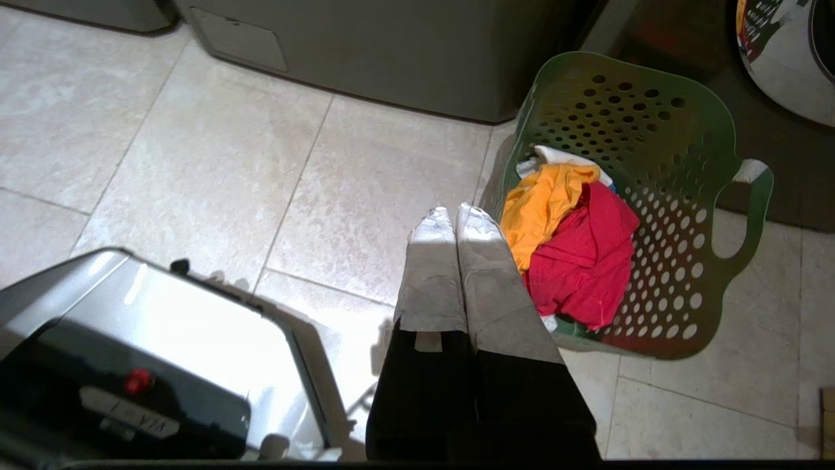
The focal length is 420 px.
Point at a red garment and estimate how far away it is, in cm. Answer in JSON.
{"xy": [581, 263], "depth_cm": 65.3}
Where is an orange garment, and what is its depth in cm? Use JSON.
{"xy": [543, 198], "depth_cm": 68.7}
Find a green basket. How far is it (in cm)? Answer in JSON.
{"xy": [627, 115], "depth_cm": 65.3}
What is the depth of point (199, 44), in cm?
89.1
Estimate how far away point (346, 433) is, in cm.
69.4
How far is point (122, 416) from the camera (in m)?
0.457
